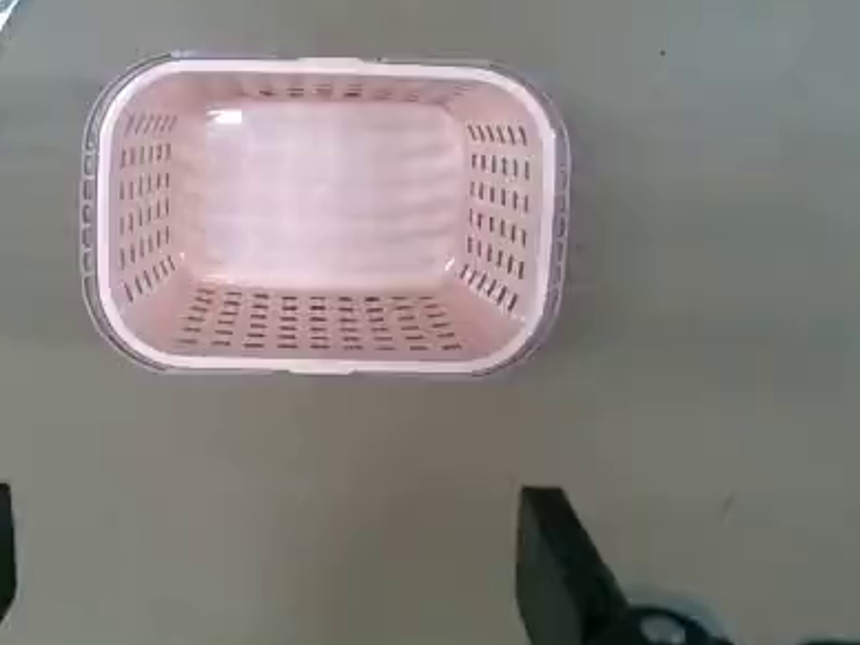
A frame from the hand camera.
- the pink basket at pixel (326, 344) - width (cm): 20
- the pink basket at pixel (326, 344) size along longest axis (cm): 30
- distance camera to the pink basket at pixel (326, 344) (cm): 58
